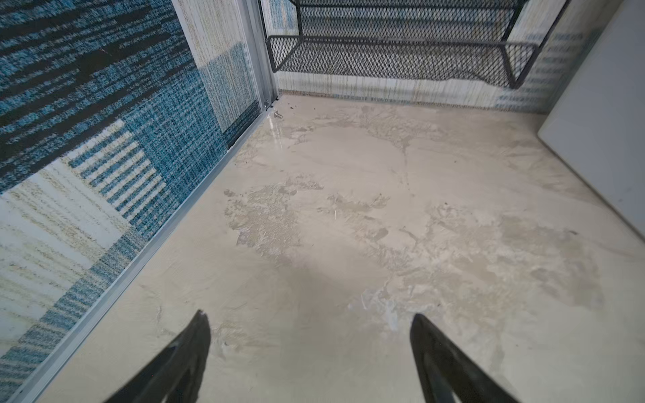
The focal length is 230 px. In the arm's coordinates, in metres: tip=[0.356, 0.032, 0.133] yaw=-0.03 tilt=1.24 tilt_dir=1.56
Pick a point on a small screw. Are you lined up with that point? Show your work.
Small screw: pixel (277, 115)
Going straight down, the gripper lands at: (316, 373)
Error right in the image ≈ -0.062 m
Error up in the image ≈ 0.369 m
Image right, in the arm's axes = (cos(yaw), sin(yaw)) = (cos(-0.03), sin(-0.03)) = (1.000, -0.030)
Image up, in the arm's axes = (-sin(yaw), cos(yaw)) = (0.030, 1.000)
Move = error right · image right + error up · image up = -0.062 · (1.000, -0.030) + 0.369 · (0.030, 1.000) = (-0.051, 0.371) m
Goal = tip + move = (0.356, 0.032) + (-0.051, 0.371) = (0.305, 0.403) m
Distance to move = √((-0.051)² + 0.371²) = 0.374 m
Lined up (within 0.02 m)? 0.374 ≥ 0.02, so no
